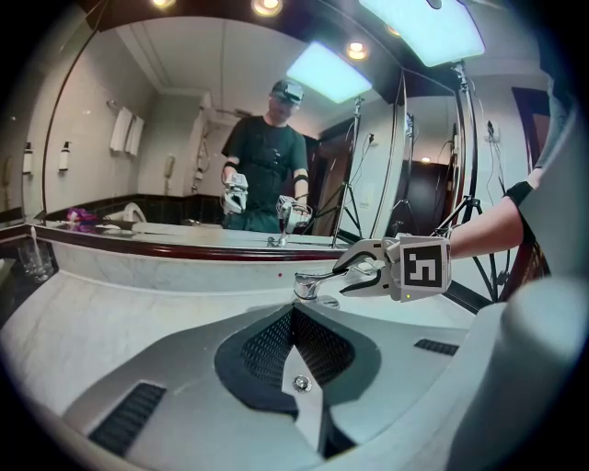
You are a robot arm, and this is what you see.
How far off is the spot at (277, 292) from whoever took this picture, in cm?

The spot at (277, 292) sits about 38.5 cm away.

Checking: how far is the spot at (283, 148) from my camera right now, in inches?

The depth is 31.9 in.

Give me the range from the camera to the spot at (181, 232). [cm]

65.5 cm.

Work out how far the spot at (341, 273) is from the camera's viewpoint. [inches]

I'd say 10.6 in.

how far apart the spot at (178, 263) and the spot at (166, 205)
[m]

1.621 m or so.

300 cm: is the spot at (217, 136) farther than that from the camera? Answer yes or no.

no

